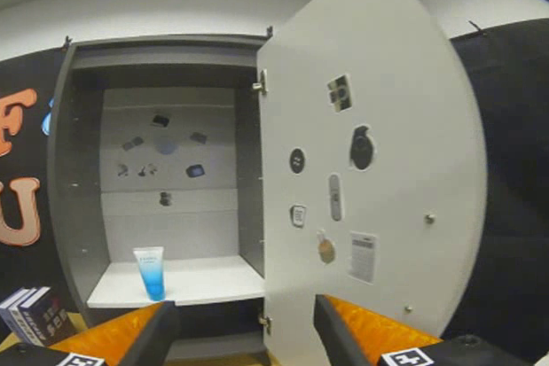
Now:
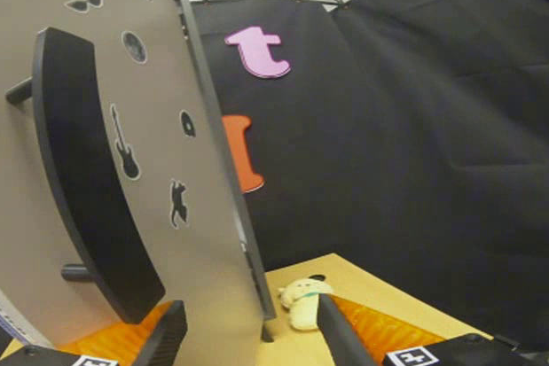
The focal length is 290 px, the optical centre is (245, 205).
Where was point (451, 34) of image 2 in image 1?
[484, 111]
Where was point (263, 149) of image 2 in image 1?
hidden
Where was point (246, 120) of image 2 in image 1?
hidden
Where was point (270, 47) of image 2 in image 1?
hidden
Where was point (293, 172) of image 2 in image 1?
hidden
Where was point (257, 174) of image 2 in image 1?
hidden
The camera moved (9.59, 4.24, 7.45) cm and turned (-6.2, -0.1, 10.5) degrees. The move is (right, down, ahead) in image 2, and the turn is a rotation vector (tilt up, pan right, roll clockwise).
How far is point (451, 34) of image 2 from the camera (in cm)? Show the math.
In image 1: (484, 111)
Lens distortion: too large to triangulate
Depth by eye ~ 66.8 cm
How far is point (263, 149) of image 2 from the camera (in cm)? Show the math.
In image 1: hidden, so can't triangulate
Depth by eye ~ 96.5 cm
